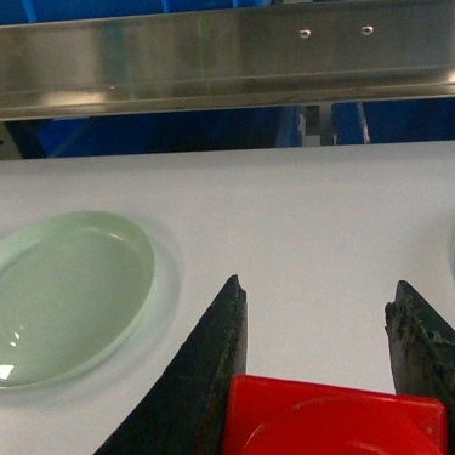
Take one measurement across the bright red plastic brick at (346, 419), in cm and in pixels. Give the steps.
Actual size ≈ 3.3 cm
Opposite edges: (226, 419), (445, 419)
Size in pixels = 445 − 226 = 219 px
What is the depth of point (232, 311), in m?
0.083
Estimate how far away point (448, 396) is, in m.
0.069
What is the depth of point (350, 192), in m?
0.510
